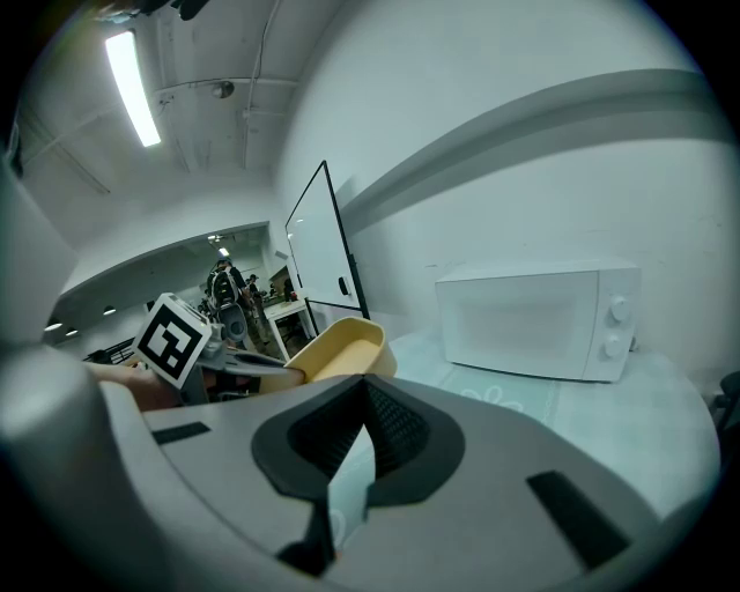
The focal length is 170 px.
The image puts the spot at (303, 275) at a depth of 1.76 m.
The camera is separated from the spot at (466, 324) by 0.40 m.
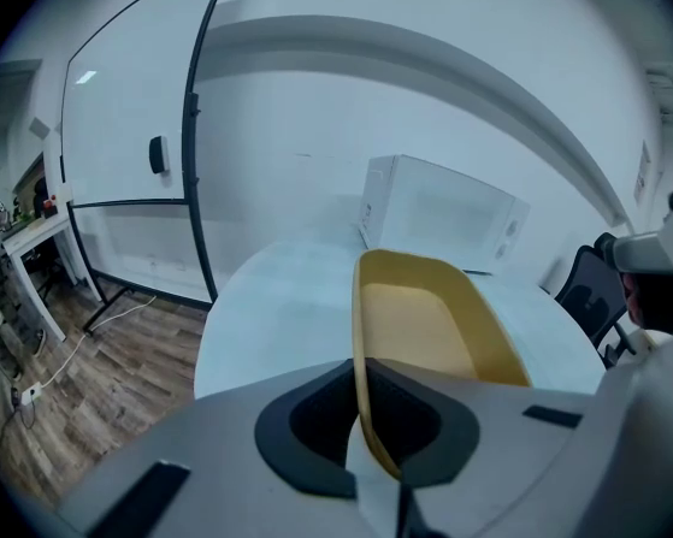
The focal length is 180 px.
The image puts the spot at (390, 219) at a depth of 0.38 m.
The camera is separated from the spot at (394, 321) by 0.16 m.
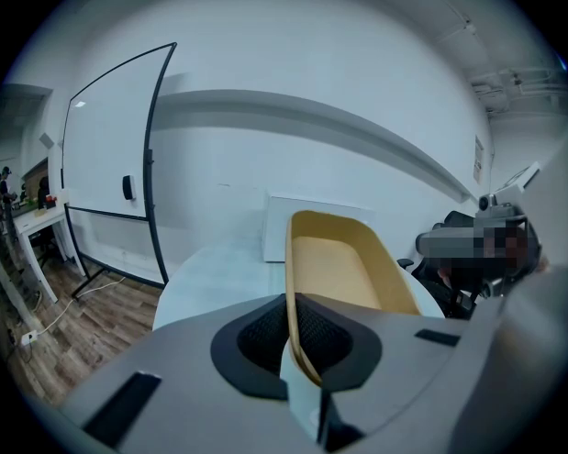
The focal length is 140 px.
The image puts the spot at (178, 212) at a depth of 0.81 m.
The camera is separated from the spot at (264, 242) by 0.49 m.
